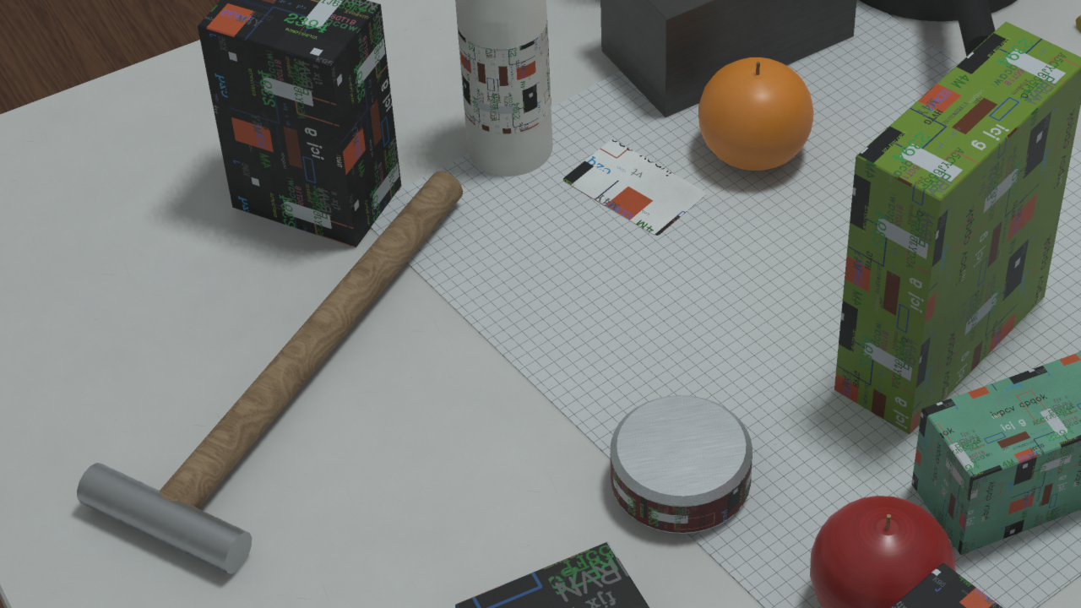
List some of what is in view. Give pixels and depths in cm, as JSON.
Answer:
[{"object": "box", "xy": [304, 111], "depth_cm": 141.9}]

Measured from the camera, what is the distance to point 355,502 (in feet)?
4.416

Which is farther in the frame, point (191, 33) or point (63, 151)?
point (191, 33)

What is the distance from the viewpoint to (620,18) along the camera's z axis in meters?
1.569

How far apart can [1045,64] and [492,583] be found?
44.3cm

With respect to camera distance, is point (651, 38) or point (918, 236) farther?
point (651, 38)

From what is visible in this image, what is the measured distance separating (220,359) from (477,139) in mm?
239

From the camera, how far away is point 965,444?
1.266m

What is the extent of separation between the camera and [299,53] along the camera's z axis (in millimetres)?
1384

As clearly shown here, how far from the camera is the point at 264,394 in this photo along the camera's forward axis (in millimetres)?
1374

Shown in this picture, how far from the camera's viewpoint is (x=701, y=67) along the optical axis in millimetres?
1555

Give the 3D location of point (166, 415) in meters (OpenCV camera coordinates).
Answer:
(-0.236, 0.071, 1.399)

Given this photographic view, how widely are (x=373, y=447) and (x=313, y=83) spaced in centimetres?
23.3

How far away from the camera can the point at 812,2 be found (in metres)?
1.573

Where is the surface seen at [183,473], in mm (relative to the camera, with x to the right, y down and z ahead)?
(-215, 102, 1332)

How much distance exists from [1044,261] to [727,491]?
271 mm

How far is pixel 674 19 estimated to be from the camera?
1508 millimetres
